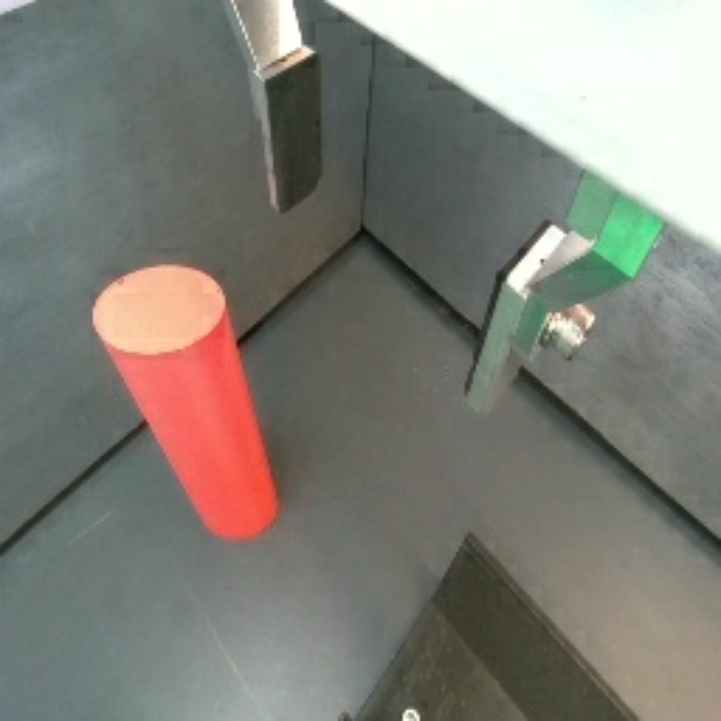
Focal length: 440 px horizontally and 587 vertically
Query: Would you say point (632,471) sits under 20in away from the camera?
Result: yes
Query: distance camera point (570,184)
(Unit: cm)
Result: Close to 32.1cm.
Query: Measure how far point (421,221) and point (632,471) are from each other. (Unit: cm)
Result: Roughly 21.7cm.
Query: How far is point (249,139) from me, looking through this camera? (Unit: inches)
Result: Point (249,139) sits about 13.8in away.
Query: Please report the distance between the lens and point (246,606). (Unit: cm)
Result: Somewhere near 26.9cm.
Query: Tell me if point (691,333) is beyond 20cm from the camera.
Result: yes
